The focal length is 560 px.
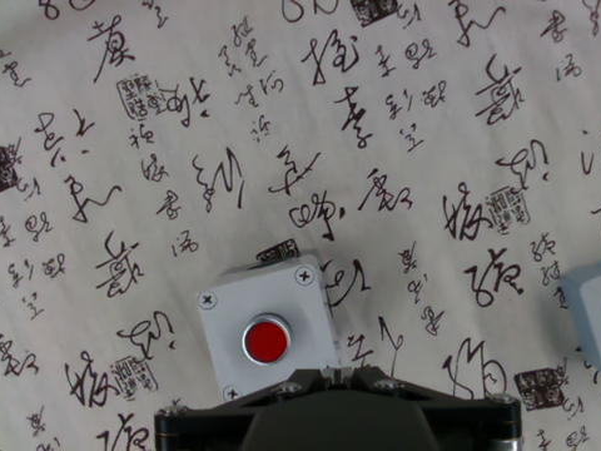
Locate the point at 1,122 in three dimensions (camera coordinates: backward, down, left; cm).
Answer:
(-42.4, -7.4, 21.3)

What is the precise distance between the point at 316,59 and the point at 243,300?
181 millimetres

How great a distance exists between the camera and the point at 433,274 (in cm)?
41.0

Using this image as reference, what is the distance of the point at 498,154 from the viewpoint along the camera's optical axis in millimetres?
398

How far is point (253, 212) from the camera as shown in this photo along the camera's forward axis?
1.361 ft

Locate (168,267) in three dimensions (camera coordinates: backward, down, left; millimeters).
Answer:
(-422, 31, 96)

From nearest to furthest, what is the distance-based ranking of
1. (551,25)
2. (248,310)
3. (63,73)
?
(248,310) < (551,25) < (63,73)

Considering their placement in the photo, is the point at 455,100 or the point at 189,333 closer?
the point at 455,100

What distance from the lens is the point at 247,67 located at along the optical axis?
407mm

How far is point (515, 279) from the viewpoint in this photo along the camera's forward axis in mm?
404

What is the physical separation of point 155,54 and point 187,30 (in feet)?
0.092

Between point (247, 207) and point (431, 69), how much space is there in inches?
6.48

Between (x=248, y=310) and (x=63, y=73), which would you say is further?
(x=63, y=73)

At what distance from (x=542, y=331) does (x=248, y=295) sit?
22.4cm

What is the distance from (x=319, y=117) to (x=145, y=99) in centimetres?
12.5

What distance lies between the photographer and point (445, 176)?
0.403 meters

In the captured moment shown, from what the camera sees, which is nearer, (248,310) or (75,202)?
(248,310)

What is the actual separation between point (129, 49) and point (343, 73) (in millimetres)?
152

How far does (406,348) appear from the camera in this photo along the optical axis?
41.5cm

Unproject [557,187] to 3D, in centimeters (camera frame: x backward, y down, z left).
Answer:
(-40.1, -2.8, -18.7)

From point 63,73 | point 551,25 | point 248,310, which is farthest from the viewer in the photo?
point 63,73

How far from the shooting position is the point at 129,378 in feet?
1.416

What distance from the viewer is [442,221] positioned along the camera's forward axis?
0.406 metres
